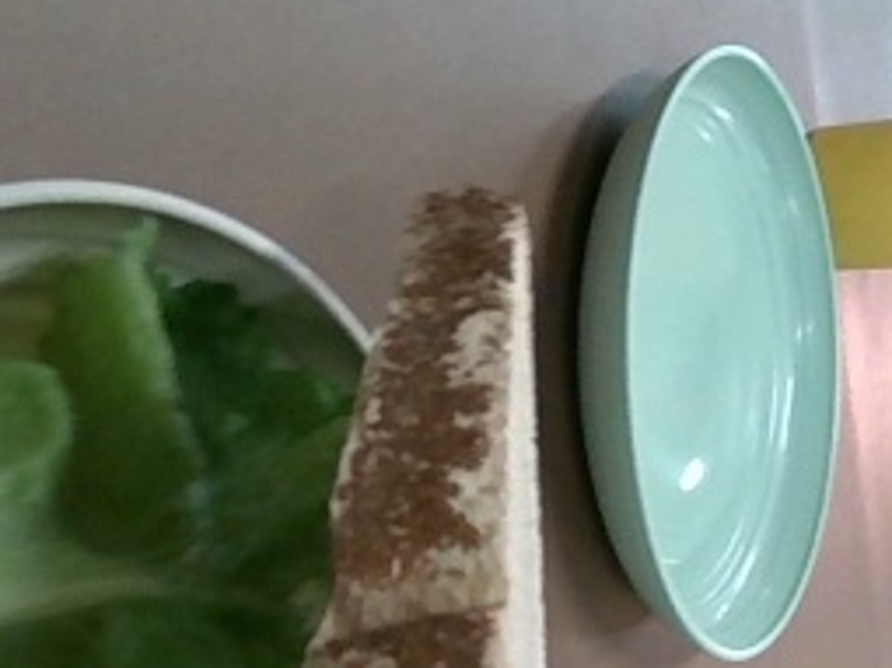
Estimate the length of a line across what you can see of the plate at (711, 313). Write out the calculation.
True span ≈ 19.9 cm
Edges: (708, 54), (708, 652)
Apparent span = 652 - 54 = 598 px
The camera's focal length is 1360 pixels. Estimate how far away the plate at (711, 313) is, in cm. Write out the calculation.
Distance from the camera = focal length × true span / apparent span = 1360 × 19.9 / 598 = 45.3 cm
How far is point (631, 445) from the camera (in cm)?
39.1
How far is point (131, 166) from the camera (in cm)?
24.6
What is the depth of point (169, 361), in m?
0.21
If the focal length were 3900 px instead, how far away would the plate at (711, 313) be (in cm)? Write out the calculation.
Distance from the camera = focal length × true span / apparent span = 3900 × 19.9 / 598 = 129.8 cm
